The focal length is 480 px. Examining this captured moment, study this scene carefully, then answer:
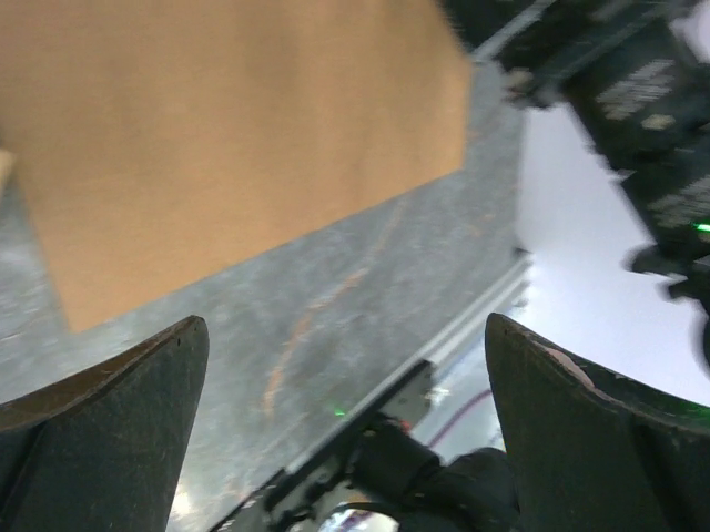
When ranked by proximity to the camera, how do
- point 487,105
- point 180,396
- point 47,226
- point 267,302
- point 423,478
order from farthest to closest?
point 487,105 > point 423,478 > point 267,302 > point 47,226 > point 180,396

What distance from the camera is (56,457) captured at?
0.235ft

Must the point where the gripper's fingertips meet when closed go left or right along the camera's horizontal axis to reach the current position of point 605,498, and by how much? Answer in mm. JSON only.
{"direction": "right", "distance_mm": 45}

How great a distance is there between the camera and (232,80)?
220 millimetres

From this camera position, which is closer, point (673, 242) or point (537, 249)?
point (673, 242)

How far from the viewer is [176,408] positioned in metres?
0.120

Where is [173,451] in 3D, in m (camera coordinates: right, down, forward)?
(-0.045, 0.046, 0.118)

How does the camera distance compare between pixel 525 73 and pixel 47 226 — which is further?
pixel 525 73

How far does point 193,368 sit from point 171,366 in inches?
0.68

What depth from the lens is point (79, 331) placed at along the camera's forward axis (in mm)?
205

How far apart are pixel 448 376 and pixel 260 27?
1.298 ft

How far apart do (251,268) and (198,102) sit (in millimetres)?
93

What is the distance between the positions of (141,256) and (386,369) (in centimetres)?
25.3

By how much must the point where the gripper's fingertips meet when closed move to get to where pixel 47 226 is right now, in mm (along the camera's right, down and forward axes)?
(-115, -34, 33)

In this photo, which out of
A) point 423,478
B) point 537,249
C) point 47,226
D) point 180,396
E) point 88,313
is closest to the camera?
point 180,396

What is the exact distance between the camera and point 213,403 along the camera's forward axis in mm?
278

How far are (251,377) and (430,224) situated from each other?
0.189m

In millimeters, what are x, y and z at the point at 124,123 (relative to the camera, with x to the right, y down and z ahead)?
(-93, -57, 191)

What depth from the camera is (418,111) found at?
13.00 inches

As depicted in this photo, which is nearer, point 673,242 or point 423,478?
point 673,242

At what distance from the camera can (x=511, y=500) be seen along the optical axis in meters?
0.326

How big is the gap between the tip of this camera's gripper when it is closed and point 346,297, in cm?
19.0

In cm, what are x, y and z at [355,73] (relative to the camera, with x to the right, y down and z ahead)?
(0.0, -11.0, 27.5)

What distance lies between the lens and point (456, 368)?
0.522 m

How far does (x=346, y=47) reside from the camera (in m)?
0.264

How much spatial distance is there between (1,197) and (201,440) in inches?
6.78

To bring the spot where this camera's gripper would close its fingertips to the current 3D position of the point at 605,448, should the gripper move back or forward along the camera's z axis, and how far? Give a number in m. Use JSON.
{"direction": "back", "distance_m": 0.070}
